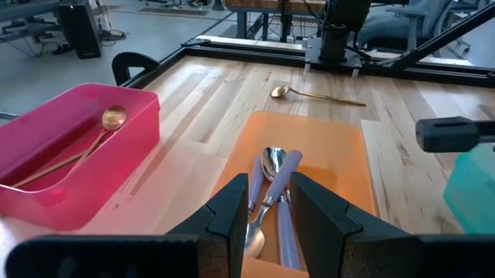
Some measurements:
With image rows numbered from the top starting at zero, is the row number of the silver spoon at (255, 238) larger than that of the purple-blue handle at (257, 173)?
yes
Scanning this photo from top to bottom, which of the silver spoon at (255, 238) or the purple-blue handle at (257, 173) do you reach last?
the silver spoon
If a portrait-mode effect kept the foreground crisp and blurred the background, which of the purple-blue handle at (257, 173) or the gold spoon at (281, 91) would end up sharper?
the purple-blue handle
